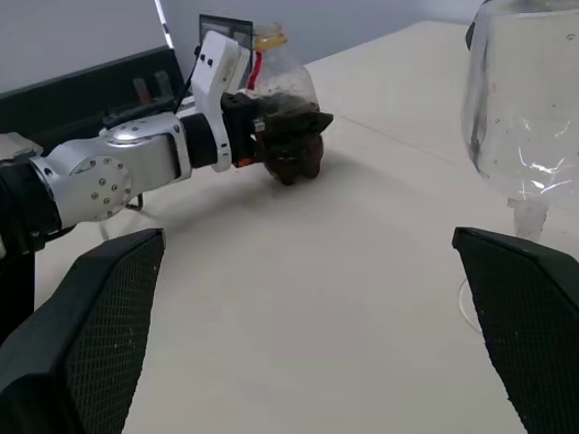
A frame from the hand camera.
**Question:** Of the two, the drink at <292, 146> and the surface at <465, 262>, which one is farther back?
a. the surface at <465, 262> b. the drink at <292, 146>
**Answer:** b

**Question:** Could you estimate how far the surface at <246, 151> is from the camera?
a. 556 millimeters b. 783 millimeters c. 394 millimeters d. 279 millimeters
**Answer:** c

**Question:** The surface at <246, 151> to the drink at <292, 146>, how far?
a. 32 millimeters b. 63 millimeters c. 45 millimeters
**Answer:** c

**Question:** From the camera, how far is the surface at <6, 257>?
a. 311 millimeters b. 462 millimeters
**Answer:** a

**Question:** Depth-wise, the surface at <531, 156> or the surface at <563, 366>: which comes first?
a. the surface at <531, 156> b. the surface at <563, 366>
**Answer:** b

